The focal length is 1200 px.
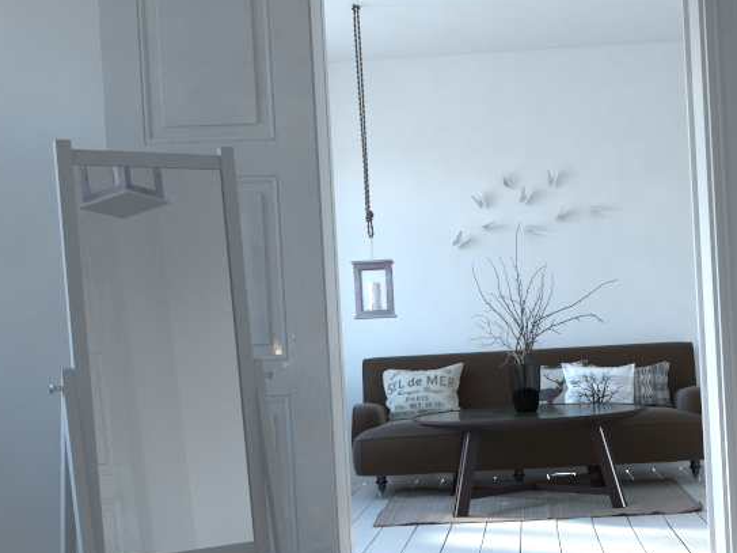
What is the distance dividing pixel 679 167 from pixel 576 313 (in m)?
1.17

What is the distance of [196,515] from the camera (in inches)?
128

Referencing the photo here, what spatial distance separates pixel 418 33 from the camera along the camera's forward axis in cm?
751

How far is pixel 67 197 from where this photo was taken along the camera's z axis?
323 cm

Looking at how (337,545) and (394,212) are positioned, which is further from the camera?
(394,212)

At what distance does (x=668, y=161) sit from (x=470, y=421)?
275 centimetres

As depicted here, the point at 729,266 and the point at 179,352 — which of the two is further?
the point at 729,266

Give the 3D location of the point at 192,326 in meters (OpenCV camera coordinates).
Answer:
(-0.48, 0.14, 3.33)

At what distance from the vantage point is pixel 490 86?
316 inches

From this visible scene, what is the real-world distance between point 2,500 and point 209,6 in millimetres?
1797

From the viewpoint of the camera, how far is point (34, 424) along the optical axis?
418 cm

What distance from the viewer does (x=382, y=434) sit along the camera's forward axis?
7076 millimetres

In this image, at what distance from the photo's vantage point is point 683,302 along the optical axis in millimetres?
7797

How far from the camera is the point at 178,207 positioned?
3.37 meters

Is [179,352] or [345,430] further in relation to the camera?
[345,430]

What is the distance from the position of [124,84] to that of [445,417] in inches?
123

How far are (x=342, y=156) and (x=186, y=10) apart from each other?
4.14 metres

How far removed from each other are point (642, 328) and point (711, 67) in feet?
13.5

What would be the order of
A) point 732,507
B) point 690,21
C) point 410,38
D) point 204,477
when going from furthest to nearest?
point 410,38, point 690,21, point 732,507, point 204,477

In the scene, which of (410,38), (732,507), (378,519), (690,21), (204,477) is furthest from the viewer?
(410,38)

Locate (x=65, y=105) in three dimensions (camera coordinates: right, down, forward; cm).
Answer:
(-101, -57, 422)

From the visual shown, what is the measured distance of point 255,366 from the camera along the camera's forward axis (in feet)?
11.1

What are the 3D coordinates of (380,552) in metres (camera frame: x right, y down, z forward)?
(0.05, 1.22, 5.28)
